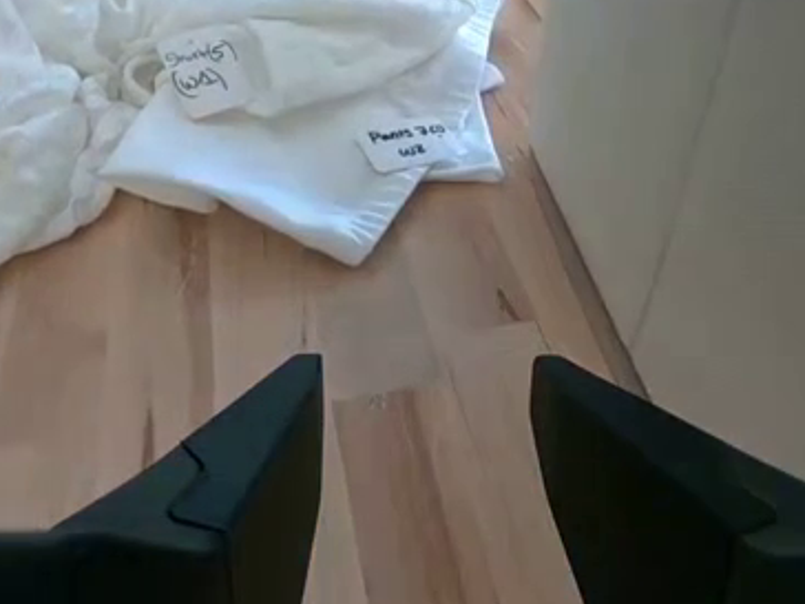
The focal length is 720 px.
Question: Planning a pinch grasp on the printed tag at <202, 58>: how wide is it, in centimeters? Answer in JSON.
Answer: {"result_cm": 3.5}

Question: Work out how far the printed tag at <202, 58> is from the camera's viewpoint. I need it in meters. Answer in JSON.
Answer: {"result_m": 0.351}

